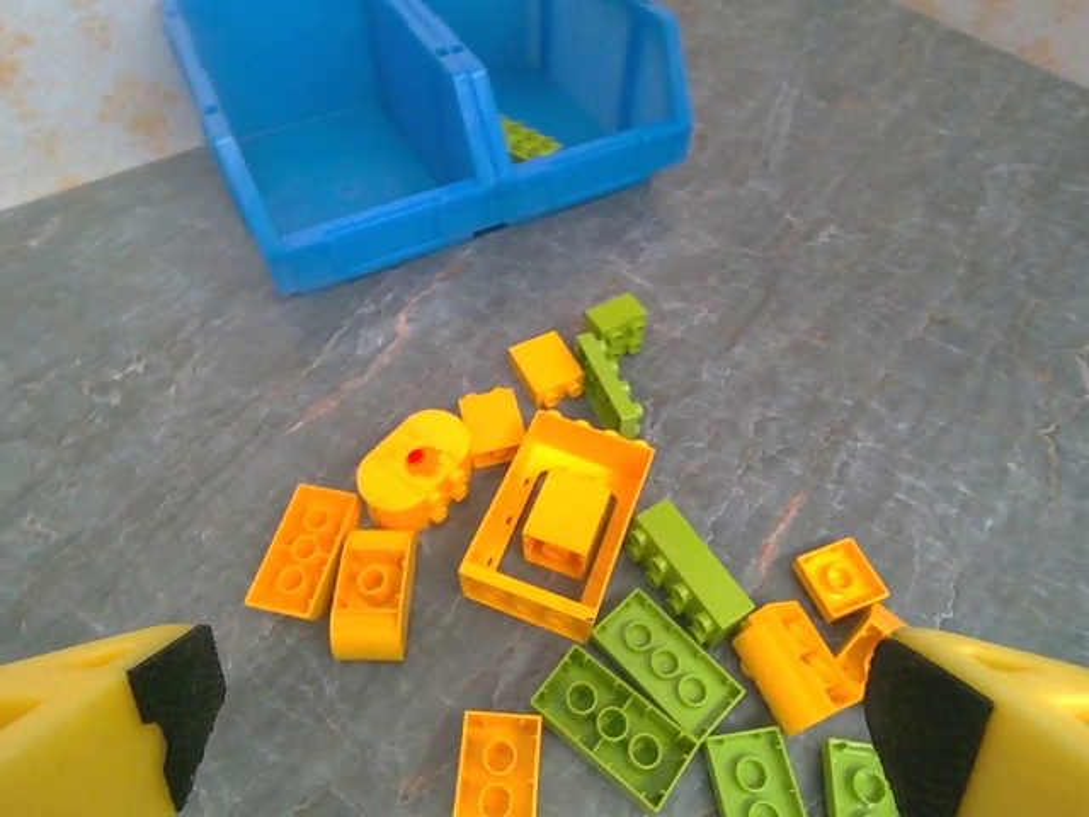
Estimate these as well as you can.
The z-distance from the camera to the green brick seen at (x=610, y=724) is 278 mm.
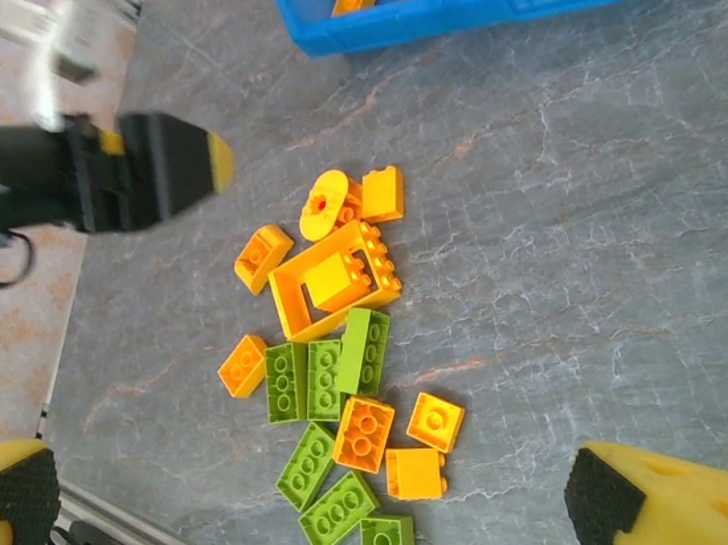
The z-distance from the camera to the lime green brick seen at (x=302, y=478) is 408 mm.
